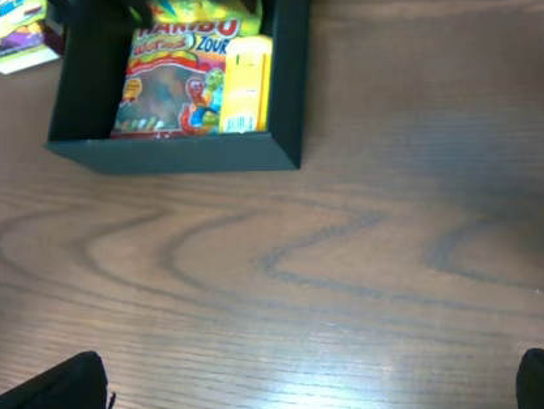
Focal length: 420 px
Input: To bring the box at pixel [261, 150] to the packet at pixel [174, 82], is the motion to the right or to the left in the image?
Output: left
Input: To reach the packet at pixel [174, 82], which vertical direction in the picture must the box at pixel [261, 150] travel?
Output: up
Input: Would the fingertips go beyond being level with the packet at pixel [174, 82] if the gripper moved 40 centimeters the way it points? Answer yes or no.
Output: yes
